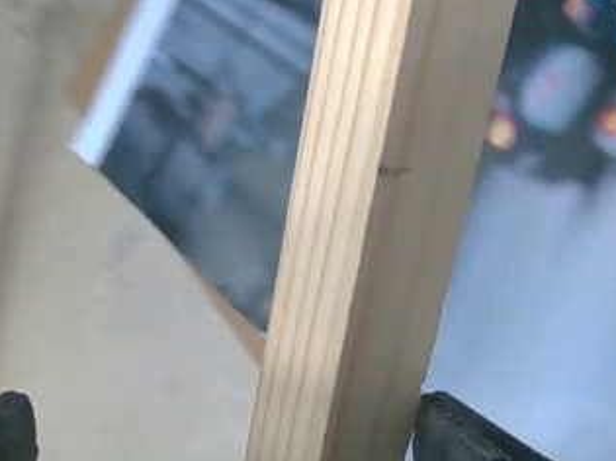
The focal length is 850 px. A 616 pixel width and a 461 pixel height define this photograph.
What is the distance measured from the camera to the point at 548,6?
0.271 meters

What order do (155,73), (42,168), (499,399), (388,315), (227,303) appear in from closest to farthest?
(388,315), (499,399), (227,303), (155,73), (42,168)

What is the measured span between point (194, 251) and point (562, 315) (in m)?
0.149

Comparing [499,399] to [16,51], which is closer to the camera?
[499,399]

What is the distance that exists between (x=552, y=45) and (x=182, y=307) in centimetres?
17.4

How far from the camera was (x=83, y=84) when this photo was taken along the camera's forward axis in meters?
0.391

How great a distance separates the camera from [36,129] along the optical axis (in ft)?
1.359

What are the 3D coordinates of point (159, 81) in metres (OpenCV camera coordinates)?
(-0.063, -0.062, 0.362)

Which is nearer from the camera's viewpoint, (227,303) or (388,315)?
(388,315)

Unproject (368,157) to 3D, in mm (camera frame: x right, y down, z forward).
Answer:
(9, -11, 130)

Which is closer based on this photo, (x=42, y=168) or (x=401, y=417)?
(x=401, y=417)

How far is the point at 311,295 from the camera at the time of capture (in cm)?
13.6

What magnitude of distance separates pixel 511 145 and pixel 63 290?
0.224m

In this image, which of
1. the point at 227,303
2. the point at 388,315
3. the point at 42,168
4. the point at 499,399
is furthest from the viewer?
the point at 42,168

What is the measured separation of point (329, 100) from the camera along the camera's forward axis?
13.5 centimetres

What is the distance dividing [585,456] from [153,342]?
0.605 ft

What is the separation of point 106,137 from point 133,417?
0.409ft

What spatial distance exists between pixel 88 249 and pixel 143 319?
4.8cm

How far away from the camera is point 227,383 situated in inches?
13.22

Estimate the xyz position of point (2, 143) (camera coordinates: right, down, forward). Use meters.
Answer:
(-0.157, -0.044, 0.429)

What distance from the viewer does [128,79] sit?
0.372 m

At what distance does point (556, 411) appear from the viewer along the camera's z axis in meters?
0.259

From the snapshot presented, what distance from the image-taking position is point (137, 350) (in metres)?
0.366
